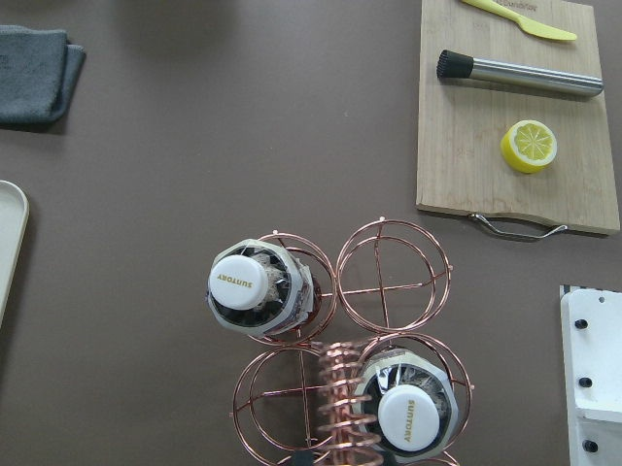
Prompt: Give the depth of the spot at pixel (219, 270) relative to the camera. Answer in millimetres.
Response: 283 mm

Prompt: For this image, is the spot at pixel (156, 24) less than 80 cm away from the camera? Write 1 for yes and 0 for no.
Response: 1

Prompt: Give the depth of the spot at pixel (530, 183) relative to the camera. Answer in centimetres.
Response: 53.1 cm

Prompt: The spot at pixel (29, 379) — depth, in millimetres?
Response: 425 mm

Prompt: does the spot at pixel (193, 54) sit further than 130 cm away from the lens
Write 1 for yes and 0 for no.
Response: 0

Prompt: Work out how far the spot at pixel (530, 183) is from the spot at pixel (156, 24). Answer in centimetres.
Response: 48.9 cm

